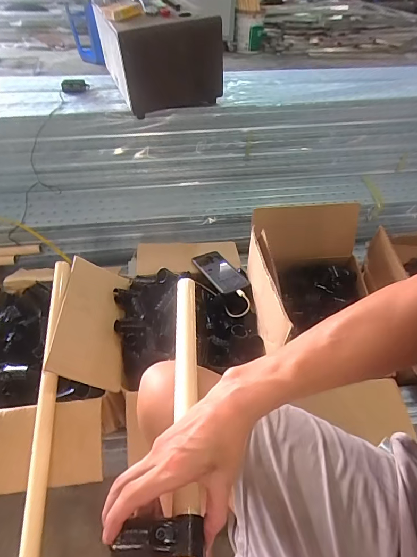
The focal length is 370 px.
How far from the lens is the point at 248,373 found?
0.372 meters

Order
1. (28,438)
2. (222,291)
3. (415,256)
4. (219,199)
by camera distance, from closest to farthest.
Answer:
(28,438) < (222,291) < (415,256) < (219,199)

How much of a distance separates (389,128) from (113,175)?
916mm

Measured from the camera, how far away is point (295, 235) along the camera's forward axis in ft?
2.990

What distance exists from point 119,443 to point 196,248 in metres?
0.473

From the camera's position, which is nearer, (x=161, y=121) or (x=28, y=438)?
(x=28, y=438)

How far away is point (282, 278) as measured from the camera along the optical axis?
910mm

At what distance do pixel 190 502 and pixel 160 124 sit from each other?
98.5 centimetres

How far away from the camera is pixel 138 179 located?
46.01 inches

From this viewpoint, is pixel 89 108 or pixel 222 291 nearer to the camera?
pixel 222 291

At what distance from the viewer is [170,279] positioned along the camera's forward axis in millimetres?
827

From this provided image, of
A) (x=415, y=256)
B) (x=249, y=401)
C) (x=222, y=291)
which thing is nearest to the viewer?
(x=249, y=401)

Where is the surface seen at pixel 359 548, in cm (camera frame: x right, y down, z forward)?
(14.3, 25.5, 35.1)

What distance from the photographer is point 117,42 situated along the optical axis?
2.953ft

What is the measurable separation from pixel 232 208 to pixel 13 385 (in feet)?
2.518

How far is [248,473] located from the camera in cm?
40.2

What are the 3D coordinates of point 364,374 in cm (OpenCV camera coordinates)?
(15.1, 9.3, 35.8)

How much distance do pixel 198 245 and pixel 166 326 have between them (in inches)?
10.77

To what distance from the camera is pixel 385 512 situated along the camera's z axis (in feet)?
1.180

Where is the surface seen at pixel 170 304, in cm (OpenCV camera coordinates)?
(-8.0, 5.6, 78.1)

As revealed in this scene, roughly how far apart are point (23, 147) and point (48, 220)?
8.47 inches

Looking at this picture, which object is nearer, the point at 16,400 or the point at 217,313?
the point at 16,400

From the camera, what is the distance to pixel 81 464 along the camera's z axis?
620 millimetres
